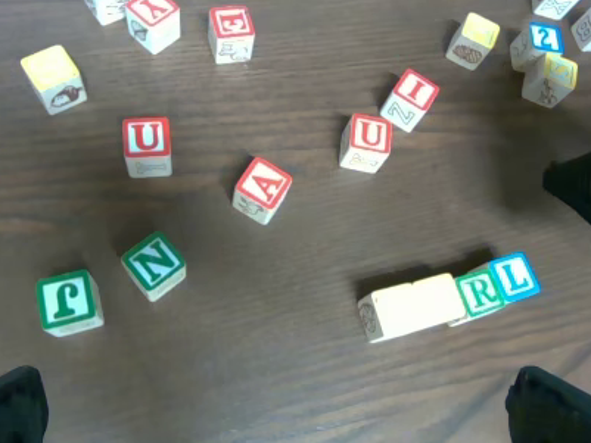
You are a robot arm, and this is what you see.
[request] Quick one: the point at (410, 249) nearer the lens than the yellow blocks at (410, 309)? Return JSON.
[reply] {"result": false}
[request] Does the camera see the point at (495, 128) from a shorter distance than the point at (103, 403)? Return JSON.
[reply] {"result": false}
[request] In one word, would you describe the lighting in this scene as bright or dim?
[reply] Bright
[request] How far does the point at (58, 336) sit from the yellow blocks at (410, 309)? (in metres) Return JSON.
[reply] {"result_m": 0.22}
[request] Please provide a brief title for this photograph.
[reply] Alphabet Blocks on Dark Wood
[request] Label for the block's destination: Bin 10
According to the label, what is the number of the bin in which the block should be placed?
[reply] Bin 10
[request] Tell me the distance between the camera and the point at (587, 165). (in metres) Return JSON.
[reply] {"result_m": 0.32}
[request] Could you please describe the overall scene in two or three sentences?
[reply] Numerous small cubes bearing letters and pictures are scattered across a dark wooden surface. Their faces are coloured red, green, blue and yellow, and a few of the cubes sit together in a row. Black parts, apparently belonging to a gripper, intrude at the edges of the view.
